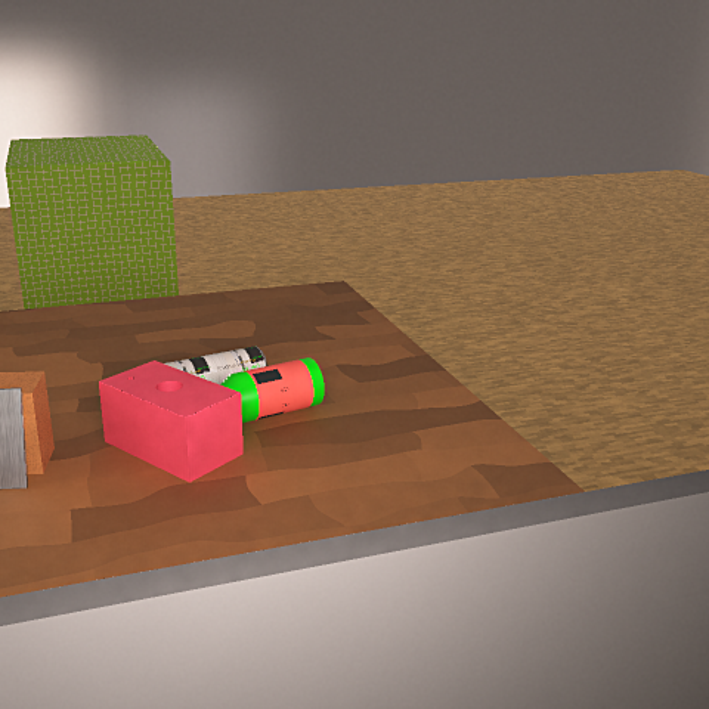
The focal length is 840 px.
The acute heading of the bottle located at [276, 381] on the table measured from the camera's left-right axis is 32°.
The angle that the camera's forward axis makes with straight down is 68°.
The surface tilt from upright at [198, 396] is 90°.
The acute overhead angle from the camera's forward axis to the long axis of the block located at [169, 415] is 53°.
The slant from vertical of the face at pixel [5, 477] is 15°.
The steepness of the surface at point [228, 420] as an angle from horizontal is 90°.
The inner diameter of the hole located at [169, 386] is 30 millimetres.
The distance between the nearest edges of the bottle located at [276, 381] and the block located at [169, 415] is 7 millimetres.
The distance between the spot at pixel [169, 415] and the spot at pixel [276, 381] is 168 millimetres.
